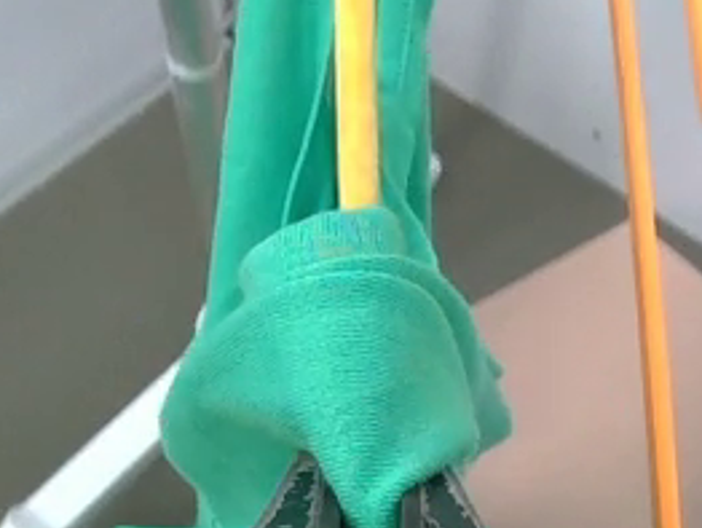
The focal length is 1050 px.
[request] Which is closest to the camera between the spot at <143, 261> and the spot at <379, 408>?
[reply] the spot at <379, 408>
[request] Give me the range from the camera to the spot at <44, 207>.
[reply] about 75.6 centimetres
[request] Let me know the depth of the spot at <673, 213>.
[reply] about 72.3 centimetres
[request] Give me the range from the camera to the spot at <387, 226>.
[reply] about 13.4 centimetres
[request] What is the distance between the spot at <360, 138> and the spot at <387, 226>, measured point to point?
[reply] about 1.4 centimetres
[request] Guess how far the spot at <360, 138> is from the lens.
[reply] about 14.1 centimetres
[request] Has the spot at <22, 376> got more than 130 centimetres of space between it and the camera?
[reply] no
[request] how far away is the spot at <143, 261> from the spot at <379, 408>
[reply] about 62.1 centimetres
